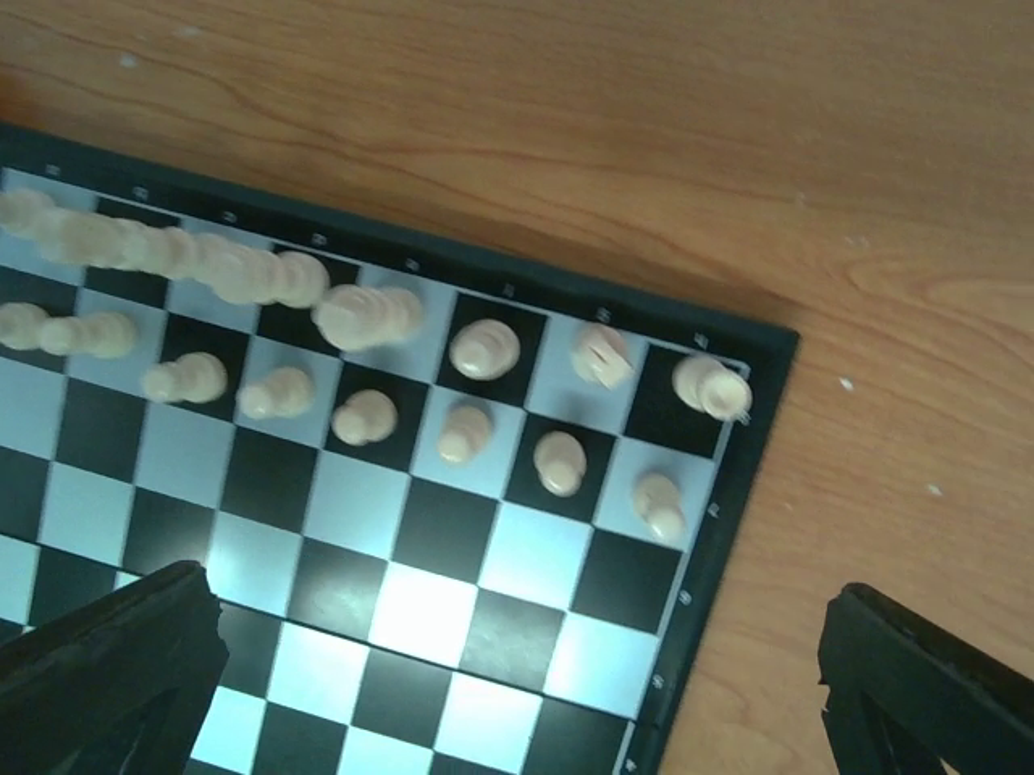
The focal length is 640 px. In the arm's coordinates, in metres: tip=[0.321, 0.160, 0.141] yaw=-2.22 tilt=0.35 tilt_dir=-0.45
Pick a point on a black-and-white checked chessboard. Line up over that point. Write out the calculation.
Black-and-white checked chessboard: at (437, 617)
Going straight down, the gripper lands at: (549, 473)
Gap right in the image ≈ -0.039 m
Gap up in the image ≈ -0.059 m
Image right, in the arm's axes = (cos(yaw), sin(yaw)) = (cos(-2.22), sin(-2.22)) = (-0.605, -0.797)
Image up, in the arm's axes = (-sin(yaw), cos(yaw)) = (0.797, -0.605)
Move = gap right × image right + gap up × image up = -0.039 × (-0.605, -0.797) + (-0.059) × (0.797, -0.605) = (-0.023, 0.067) m
New position = tip + move = (0.321, 0.160) + (-0.023, 0.067) = (0.298, 0.227) m
Distance to move = √((-0.023)² + 0.067²) = 0.071 m
Lined up before moving (within 0.02 m)? 0.071 ≥ 0.02, so no
